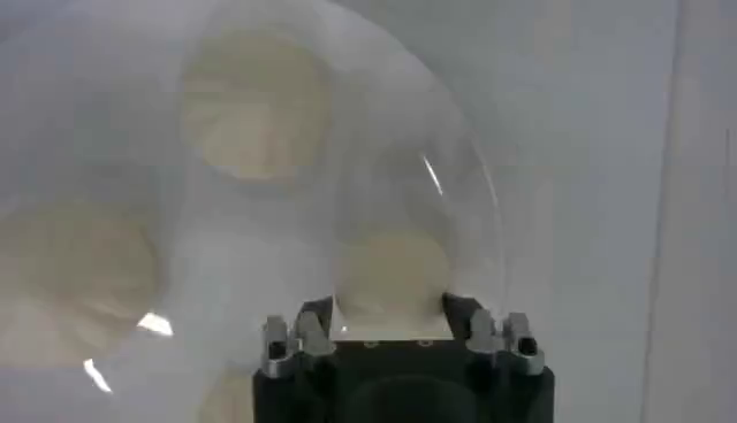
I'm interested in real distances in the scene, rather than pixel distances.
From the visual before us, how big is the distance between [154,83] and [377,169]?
5.15 inches

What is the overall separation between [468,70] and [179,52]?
180mm

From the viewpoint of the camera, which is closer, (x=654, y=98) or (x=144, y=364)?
(x=144, y=364)

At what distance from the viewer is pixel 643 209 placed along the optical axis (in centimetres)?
30.4

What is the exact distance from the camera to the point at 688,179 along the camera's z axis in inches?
12.22

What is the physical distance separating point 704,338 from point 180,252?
16.58 inches

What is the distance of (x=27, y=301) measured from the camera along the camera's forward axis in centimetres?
18.6

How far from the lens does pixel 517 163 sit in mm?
271

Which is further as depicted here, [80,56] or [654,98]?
[654,98]

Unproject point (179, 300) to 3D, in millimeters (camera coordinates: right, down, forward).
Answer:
(-108, 47, 210)

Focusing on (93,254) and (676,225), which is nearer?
(93,254)

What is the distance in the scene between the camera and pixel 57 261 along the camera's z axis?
190 millimetres

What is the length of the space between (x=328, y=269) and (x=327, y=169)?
0.061 meters

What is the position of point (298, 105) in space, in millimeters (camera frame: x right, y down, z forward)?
(-42, -65, 218)

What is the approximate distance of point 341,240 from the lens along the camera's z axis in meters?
0.233

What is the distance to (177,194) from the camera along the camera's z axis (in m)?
0.207

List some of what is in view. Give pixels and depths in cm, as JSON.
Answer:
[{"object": "plate", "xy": [138, 206], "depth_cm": 20.2}]

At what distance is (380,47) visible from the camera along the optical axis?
0.215 m
